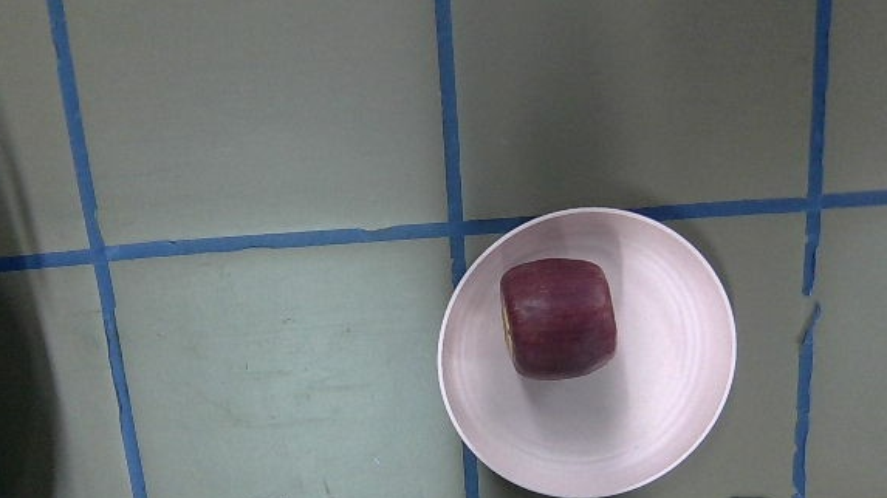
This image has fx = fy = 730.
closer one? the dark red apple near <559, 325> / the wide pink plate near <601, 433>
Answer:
The dark red apple
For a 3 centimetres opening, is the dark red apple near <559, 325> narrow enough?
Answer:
Nope
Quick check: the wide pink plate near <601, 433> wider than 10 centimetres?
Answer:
Yep
